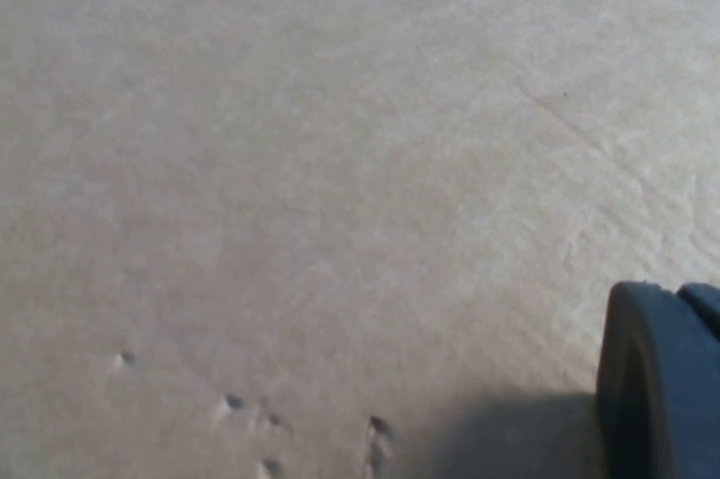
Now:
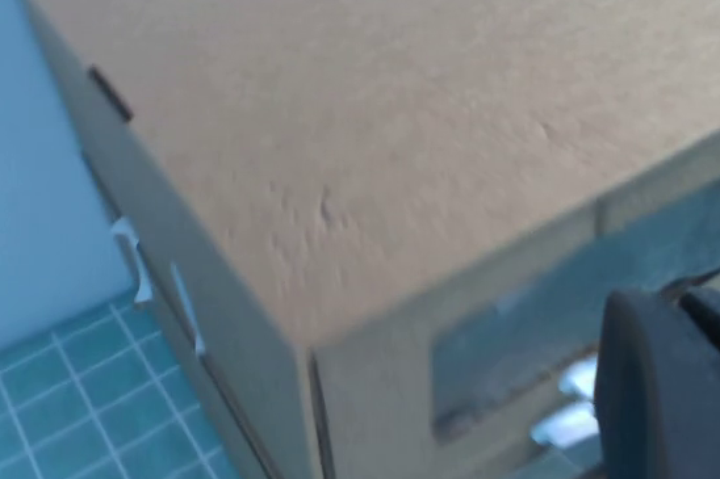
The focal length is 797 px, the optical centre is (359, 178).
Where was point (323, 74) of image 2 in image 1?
[311, 67]
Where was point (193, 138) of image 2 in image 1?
[3, 231]
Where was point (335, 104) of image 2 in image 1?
[350, 149]
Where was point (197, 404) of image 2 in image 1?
out of view
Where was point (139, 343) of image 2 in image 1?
out of view
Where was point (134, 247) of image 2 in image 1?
out of view
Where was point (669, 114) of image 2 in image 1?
out of view
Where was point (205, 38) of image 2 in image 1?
out of view
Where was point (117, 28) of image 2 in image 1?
out of view
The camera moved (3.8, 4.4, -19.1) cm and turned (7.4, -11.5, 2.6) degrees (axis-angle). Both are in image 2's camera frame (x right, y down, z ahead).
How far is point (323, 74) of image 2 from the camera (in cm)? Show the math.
Same point in image 1: (311, 67)
Lens distortion: small
Corrected for the turn = (311, 67) rotated by (-7.4, 11.5, -2.6) degrees = (469, 169)
Parallax in x = 469 − 323 = 146 px
Pixels from centre = 469 − 359 = 110 px
Depth = (focal length × move right − pixels from centre × move ahead) / parallax = (797 × 3.8 − 110 × (-19.1)) / 146 = (3028.6 − (-2101)) / 146 = 5129.6 / 146 = 35.1 cm
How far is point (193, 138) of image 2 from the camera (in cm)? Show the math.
Same point in image 1: (3, 231)
Lens distortion: small
Corrected for the turn = (3, 231) rotated by (-7.4, 11.5, -2.6) degrees = (182, 341)
Parallax in y = 341 − 138 = 203 px
Pixels from centre = 341 − 178 = 163 px
Depth = (focal length × move down − pixels from centre × move ahead) / parallax = (797 × 4.4 − 163 × (-19.1)) / 203 = (3506.8 − (-3113.3)) / 203 = 6620.1 / 203 = 32.6 cm
